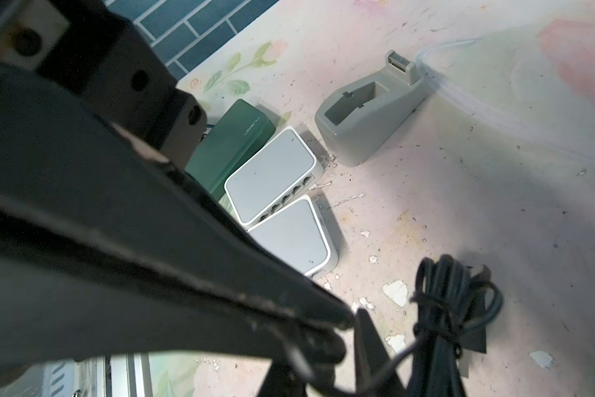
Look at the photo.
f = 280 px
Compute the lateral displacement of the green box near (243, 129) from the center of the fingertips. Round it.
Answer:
Just about 4in to the left.
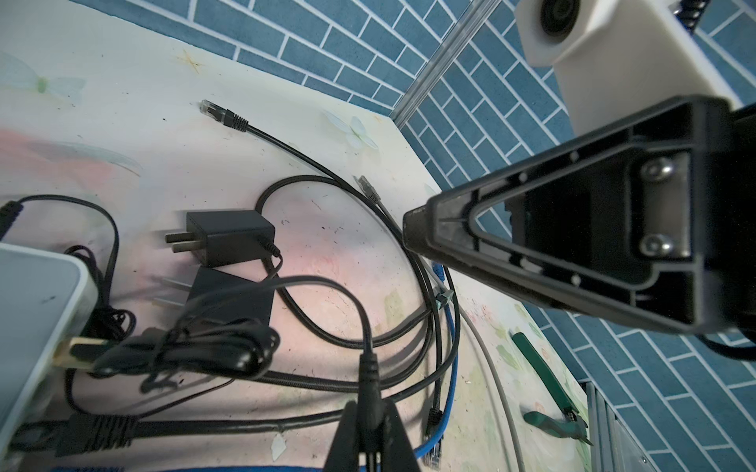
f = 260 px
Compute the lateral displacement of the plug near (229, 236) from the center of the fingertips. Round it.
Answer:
Just about 4in to the left.
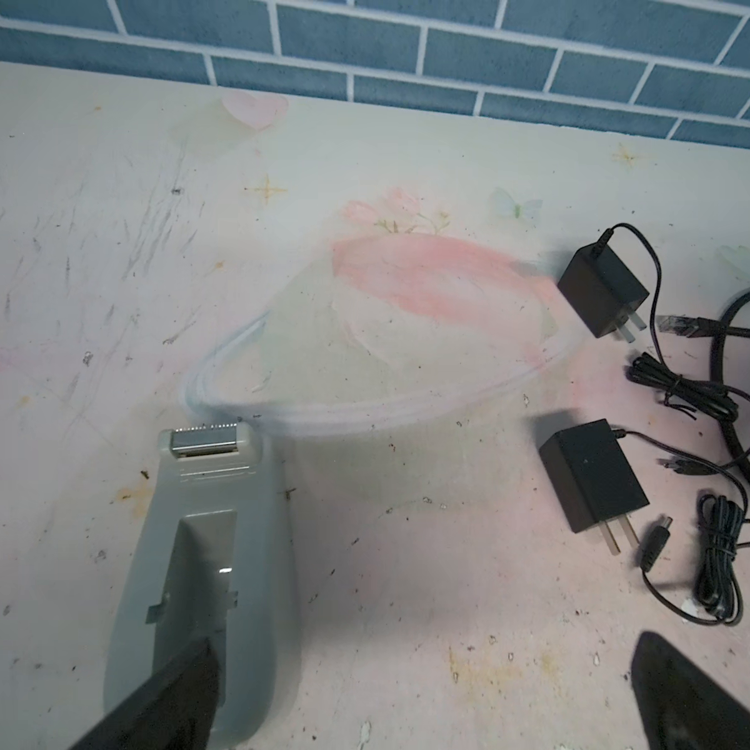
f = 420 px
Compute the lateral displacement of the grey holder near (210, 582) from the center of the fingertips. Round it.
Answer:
Just about 3in to the left.
